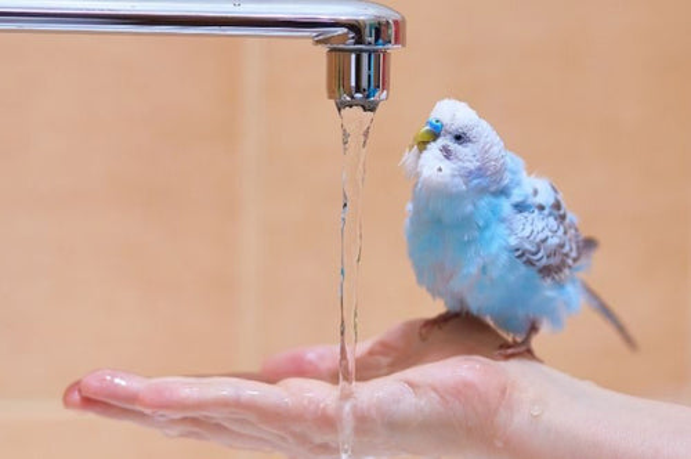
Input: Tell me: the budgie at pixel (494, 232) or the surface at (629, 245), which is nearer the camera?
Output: the budgie at pixel (494, 232)
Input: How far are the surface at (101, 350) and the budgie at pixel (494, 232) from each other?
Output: 25.8 centimeters
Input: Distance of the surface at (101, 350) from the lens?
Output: 87.7 centimeters
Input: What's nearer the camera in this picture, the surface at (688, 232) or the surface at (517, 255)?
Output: the surface at (517, 255)
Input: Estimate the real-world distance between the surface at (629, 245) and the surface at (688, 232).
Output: 3.2 centimeters
